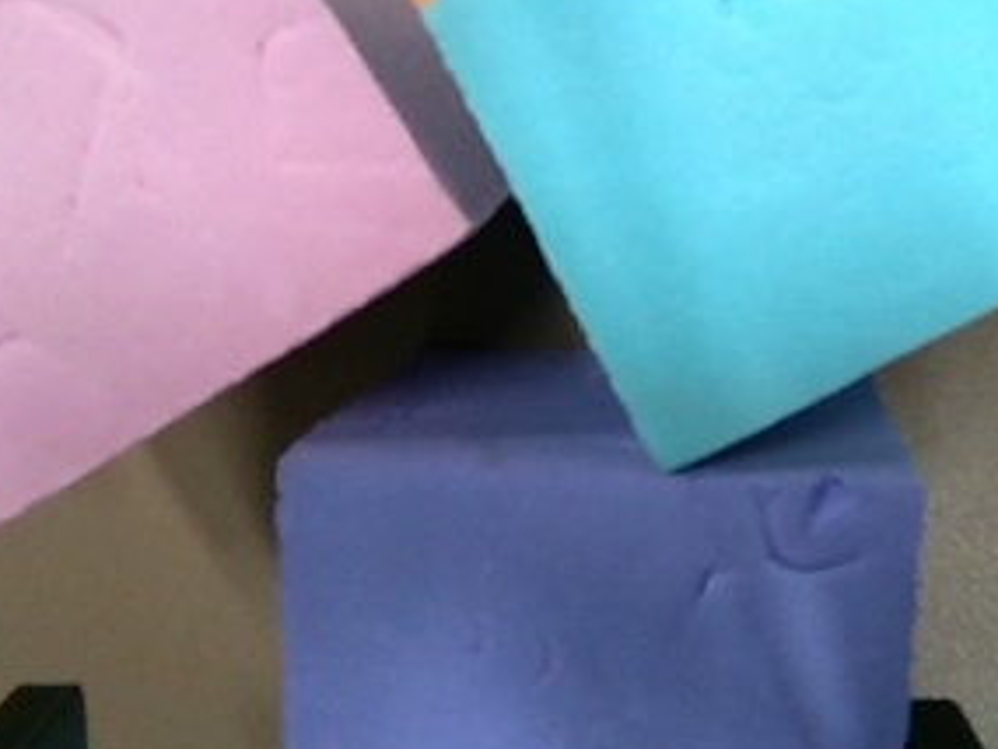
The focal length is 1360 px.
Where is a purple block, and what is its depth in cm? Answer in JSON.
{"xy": [600, 743], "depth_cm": 13.4}
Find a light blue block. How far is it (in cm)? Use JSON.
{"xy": [817, 19], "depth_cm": 12.2}
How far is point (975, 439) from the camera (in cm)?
18.4
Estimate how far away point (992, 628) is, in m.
0.188
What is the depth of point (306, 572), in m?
0.134
